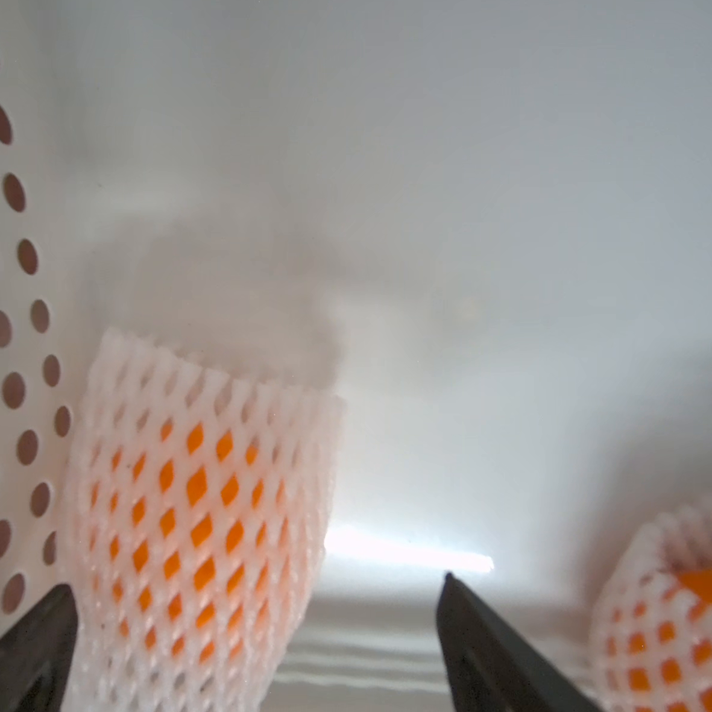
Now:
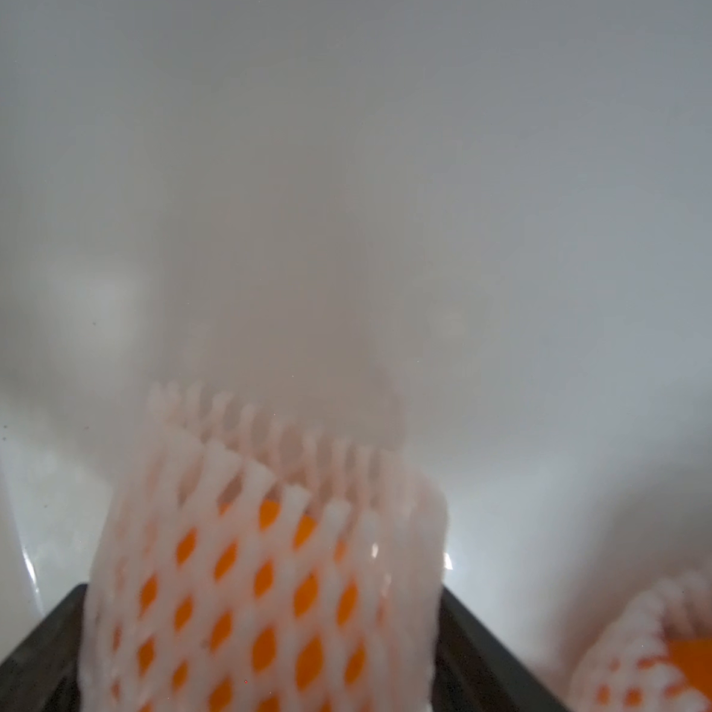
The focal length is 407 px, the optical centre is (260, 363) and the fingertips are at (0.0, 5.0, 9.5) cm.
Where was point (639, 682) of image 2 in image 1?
[643, 595]
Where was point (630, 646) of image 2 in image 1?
[634, 567]
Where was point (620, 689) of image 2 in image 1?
[629, 606]
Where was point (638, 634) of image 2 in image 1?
[640, 555]
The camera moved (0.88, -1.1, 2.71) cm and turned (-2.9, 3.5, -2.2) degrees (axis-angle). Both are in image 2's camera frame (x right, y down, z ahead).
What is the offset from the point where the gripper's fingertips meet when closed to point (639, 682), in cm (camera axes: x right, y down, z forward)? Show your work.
Match in image 1: (643, 595)
Lens distortion: small
Without the rotation = (643, 595) rotated by (2.9, -3.5, 2.2) degrees = (582, 570)
Disparity in y = 570 − 682 = -112 px
Pixels from centre = 570 − 363 = 207 px
Depth = (focal length × move down − pixels from centre × move ahead) / disparity = (407 × (-1.1) − 207 × 2.71) / (-112) = (-447.7 − 560.97) / (-112) = -1008.67 / (-112) = 9.0 cm
Right of the camera ≈ 8.5 cm
Down from the camera ≈ 6.6 cm
From the fingertips = (right, down, depth) − fingertips = (8.5, 6.6, 9.0) − (0.0, 5.0, 9.5) = (8.5, 1.6, -0.5) cm
Between the fingers? no
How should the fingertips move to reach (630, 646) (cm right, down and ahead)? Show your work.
Match in image 1: (634, 567)
Lens distortion: small
Without the rotation = (634, 567) rotated by (2.9, -3.5, 2.2) degrees = (576, 545)
Disparity in y = 545 − 646 = -101 px
Pixels from centre = 545 − 363 = 182 px
Depth = (focal length × move down − pixels from centre × move ahead) / disparity = (407 × (-1.1) − 182 × 2.71) / (-101) = (-447.7 − 493.22) / (-101) = -940.92 / (-101) = 9.3 cm
Right of the camera ≈ 8.6 cm
Down from the camera ≈ 6.1 cm
From the fingertips = (right, down, depth) − fingertips = (8.6, 6.1, 9.3) − (0.0, 5.0, 9.5) = (8.6, 1.1, -0.2) cm
Between the fingers? no
